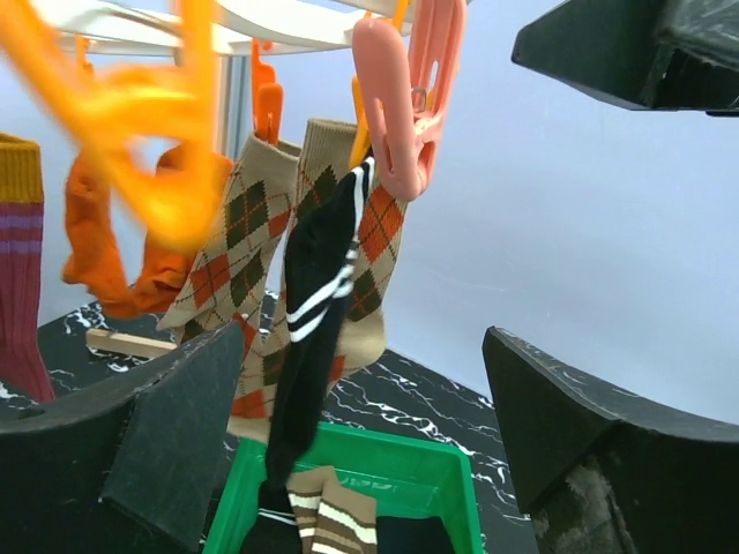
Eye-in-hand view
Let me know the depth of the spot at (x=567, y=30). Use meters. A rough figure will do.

~0.18 m

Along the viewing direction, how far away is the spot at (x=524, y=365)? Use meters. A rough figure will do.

~0.11 m

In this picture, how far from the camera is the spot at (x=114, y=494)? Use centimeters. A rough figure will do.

~7 cm

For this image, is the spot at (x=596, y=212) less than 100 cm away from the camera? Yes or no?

Yes

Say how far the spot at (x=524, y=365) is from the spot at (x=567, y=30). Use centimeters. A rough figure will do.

~14 cm

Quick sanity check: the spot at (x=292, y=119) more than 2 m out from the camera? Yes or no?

No

